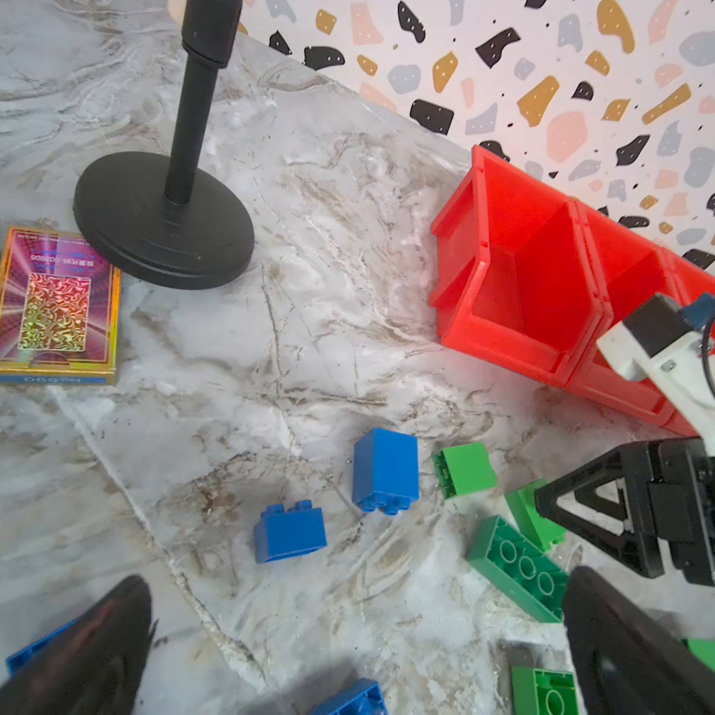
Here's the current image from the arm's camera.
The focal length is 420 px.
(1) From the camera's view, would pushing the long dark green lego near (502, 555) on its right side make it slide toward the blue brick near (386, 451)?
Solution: yes
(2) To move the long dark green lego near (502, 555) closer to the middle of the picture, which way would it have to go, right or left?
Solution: left
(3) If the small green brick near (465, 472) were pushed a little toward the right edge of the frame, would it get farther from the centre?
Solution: yes
